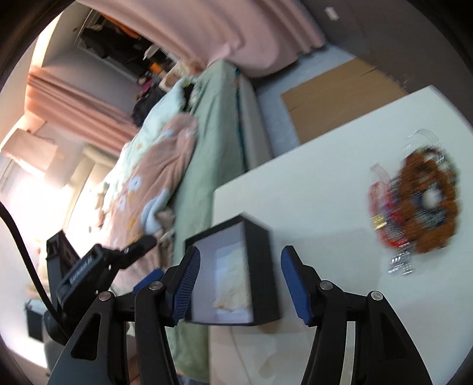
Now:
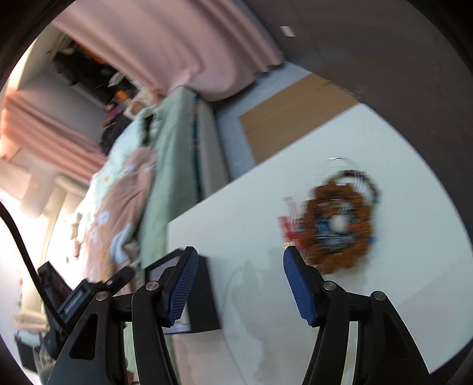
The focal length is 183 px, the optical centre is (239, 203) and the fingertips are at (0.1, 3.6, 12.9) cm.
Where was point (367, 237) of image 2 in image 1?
[454, 217]
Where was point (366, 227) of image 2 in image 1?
[453, 205]
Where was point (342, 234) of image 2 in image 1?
[432, 212]
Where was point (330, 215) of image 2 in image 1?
[422, 189]
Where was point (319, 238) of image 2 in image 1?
[415, 212]
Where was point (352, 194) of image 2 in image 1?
[437, 171]
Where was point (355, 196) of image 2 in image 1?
[440, 173]
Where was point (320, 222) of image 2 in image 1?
[414, 194]
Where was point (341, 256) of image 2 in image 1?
[435, 233]
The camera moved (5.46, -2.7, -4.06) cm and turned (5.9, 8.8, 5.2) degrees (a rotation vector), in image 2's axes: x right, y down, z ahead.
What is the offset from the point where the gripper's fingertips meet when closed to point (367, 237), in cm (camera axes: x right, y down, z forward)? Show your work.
Same point in image 1: (454, 217)
Lens distortion: too large to triangulate
Estimated depth ≈ 13.3 cm
Right of the camera ≈ 11.5 cm
Down from the camera ≈ 3.1 cm
Offset = (right, down, depth) - fingertips = (11.5, 3.1, 13.3) - (0.1, 3.6, 12.9) = (11.4, -0.5, 0.4) cm
If I closed now, would that point be between the fingertips? no
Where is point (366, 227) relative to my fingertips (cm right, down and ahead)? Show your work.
Same point in image 1: (453, 205)
Lens distortion: too large to triangulate
Estimated depth ≈ 13.8 cm
Right of the camera ≈ 11.7 cm
Down from the camera ≈ 2.1 cm
Offset = (right, down, depth) - fingertips = (11.7, 2.1, 13.8) - (0.1, 3.6, 12.9) = (11.6, -1.5, 0.9) cm
If I closed now, would that point be between the fingertips? no
